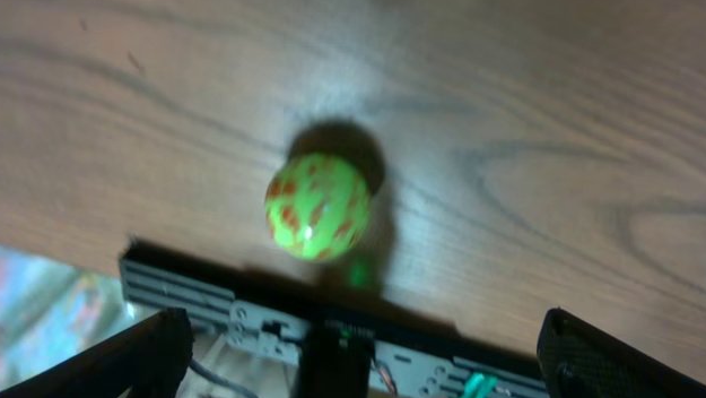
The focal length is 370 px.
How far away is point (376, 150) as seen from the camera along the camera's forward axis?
246mm

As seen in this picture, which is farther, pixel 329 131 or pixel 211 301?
pixel 211 301

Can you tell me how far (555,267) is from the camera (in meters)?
0.279

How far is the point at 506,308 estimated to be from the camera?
1.015ft

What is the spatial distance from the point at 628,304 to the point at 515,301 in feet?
0.288

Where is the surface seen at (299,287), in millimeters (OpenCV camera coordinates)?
(-47, 79, 329)

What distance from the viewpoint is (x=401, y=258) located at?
29.4cm

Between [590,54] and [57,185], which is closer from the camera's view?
[590,54]

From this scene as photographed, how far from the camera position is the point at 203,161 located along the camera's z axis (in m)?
0.269

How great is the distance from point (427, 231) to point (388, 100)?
0.105m

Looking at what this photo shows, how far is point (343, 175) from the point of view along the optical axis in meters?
0.210

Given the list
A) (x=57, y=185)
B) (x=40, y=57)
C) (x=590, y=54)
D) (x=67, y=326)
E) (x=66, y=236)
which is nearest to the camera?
(x=590, y=54)

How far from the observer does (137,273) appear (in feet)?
1.037

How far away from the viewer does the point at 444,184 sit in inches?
9.96

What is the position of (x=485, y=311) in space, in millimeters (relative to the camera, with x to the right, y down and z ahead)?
(114, 97, 314)

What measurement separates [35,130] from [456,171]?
12.22 inches

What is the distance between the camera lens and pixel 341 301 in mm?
331

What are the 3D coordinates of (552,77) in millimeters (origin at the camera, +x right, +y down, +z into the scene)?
(114, -69, 206)

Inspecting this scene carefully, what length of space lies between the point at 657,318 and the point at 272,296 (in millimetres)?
321

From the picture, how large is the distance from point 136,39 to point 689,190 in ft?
1.194

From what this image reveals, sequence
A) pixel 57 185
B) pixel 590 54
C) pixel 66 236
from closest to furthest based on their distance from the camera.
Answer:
pixel 590 54
pixel 57 185
pixel 66 236

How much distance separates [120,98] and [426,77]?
0.675 ft
